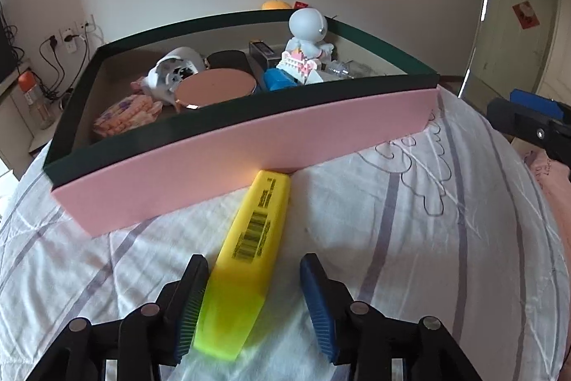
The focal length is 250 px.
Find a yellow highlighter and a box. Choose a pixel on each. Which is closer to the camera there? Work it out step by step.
Yellow highlighter: at (247, 258), depth ≈ 10.8 cm
Box: at (241, 167), depth ≈ 14.1 cm
Comparison: 10.8 < 14.1
Answer: yellow highlighter
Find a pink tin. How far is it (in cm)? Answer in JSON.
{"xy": [217, 87], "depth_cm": 12.7}
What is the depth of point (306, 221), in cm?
13.7
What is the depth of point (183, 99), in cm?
12.2
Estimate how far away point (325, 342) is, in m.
0.07
